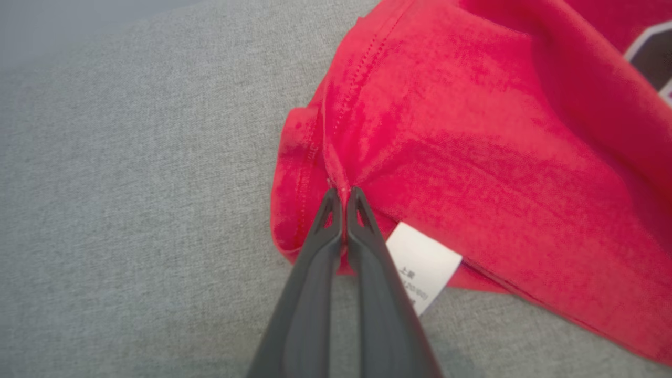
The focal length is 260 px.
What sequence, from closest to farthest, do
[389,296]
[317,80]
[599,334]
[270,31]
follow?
[389,296] < [599,334] < [317,80] < [270,31]

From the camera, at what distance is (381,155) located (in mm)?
113

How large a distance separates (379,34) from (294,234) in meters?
0.11

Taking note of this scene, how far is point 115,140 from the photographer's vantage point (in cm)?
14.0

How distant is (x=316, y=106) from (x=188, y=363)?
0.405ft

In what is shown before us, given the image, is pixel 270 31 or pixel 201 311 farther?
pixel 270 31

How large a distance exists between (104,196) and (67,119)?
0.224ft

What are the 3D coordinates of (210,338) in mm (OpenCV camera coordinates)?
(-51, 65, 104)

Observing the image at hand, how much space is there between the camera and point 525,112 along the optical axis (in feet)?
0.39

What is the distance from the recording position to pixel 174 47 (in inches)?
6.46

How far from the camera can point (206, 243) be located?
0.380 feet

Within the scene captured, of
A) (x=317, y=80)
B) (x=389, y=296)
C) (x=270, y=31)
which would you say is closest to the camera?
(x=389, y=296)

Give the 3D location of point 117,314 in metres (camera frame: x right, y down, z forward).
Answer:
(-0.097, 0.059, 0.110)

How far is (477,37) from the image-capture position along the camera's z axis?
5.07 inches

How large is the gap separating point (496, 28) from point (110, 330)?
9.19 inches

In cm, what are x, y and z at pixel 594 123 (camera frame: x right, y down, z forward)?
(11.7, -2.6, 11.1)

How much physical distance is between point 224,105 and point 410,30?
106 mm

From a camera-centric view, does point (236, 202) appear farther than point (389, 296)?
Yes

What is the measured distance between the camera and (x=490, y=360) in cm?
9.4

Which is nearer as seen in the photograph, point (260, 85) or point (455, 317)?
point (455, 317)

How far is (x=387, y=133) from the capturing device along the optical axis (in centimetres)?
11.6

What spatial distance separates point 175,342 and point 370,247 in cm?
9.5

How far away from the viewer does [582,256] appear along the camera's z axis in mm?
99
